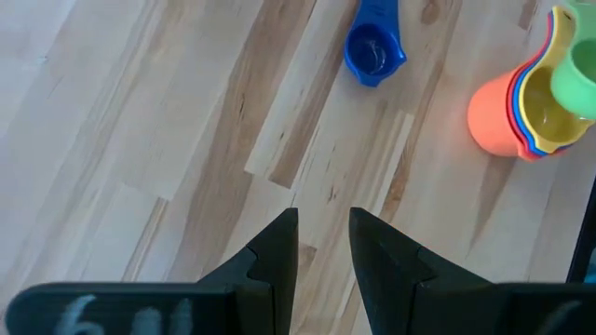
**Question:** Sideways and up-down adjustment to point the claw at the blue cup at (373, 51)? Use a full sentence.
**Answer:** In its own frame, the gripper should go toward the blue cup at (373, 51) by 5.9cm to the right and 6.4cm up.

**Question:** Could you tell me how far to the left or right the orange cup at (489, 125) is from the fingers? Use a full sentence.
**Answer:** Centering the tool tip on the orange cup at (489, 125) calls for a sideways translation of 16.3cm to the right.

**Question:** Forward gap along the gripper's pointing direction between gripper tips and the blue cup at (373, 51)? Use a full sentence.
**Answer:** Along where the gripper points, the separation between its tips and the blue cup at (373, 51) is 20.9cm.

**Question:** How much reach is still needed along the approach axis to get level with the orange cup at (489, 125)? Use a full sentence.
**Answer:** The approach-axis offset between the TCP and the orange cup at (489, 125) is 17.6cm.

